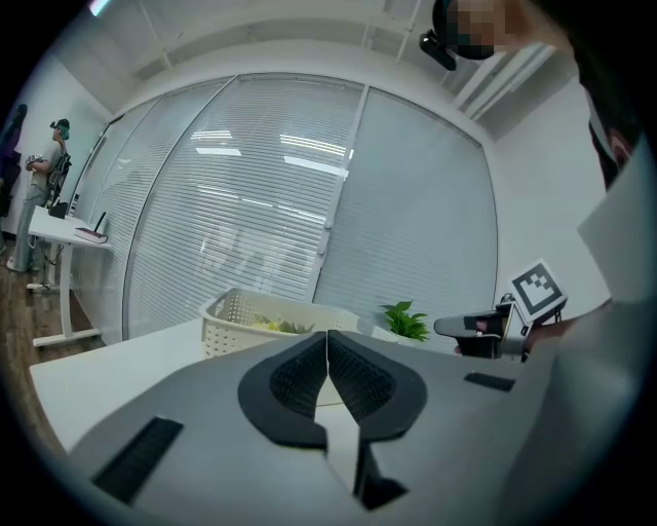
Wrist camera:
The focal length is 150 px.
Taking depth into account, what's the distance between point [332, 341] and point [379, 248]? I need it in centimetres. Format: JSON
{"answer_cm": 58.7}
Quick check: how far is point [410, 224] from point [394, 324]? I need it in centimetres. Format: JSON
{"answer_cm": 44.7}
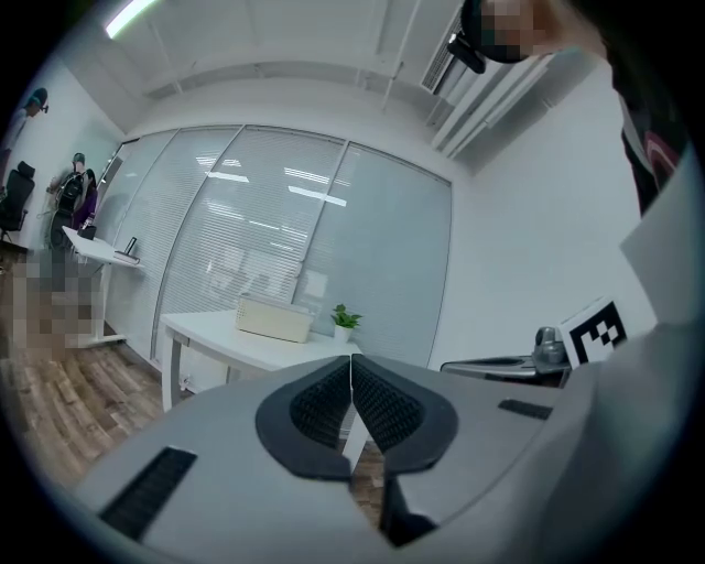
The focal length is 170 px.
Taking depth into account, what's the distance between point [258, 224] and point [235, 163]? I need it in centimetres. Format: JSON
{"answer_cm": 69.6}
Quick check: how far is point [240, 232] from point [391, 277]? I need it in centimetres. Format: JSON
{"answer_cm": 113.4}
